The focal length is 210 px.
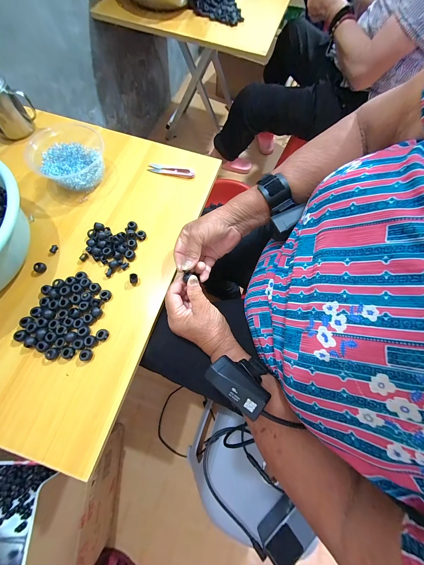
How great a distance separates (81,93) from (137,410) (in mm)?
1109

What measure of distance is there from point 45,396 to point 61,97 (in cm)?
88.5

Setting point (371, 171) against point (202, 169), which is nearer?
point (371, 171)

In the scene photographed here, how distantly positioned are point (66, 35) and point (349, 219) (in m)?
0.991

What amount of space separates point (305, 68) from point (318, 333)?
132.7 centimetres

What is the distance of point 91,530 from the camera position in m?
0.538

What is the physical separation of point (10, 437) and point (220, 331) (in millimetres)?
320

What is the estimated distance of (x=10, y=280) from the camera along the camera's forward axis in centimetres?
35.2

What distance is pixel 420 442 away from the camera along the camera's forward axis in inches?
4.60

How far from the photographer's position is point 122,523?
2.130ft

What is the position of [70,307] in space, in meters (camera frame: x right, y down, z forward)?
(-0.227, 0.040, 0.335)

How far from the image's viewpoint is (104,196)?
0.428 meters

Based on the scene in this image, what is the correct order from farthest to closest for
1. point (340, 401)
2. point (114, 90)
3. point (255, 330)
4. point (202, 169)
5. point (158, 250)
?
point (114, 90), point (202, 169), point (158, 250), point (255, 330), point (340, 401)

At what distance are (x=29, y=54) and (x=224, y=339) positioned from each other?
2.828ft

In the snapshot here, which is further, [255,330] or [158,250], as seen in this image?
[158,250]

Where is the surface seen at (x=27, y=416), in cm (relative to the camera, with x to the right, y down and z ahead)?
(-26.0, 18.8, 29.4)

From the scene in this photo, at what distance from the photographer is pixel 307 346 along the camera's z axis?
18.4 cm

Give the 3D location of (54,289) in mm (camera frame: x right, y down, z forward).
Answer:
(-257, 12, 341)

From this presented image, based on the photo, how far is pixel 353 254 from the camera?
0.173 m

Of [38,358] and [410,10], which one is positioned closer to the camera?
[38,358]

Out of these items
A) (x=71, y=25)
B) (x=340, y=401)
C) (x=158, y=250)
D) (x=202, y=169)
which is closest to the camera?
(x=340, y=401)

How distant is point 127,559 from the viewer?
60.3cm

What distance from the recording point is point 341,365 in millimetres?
160
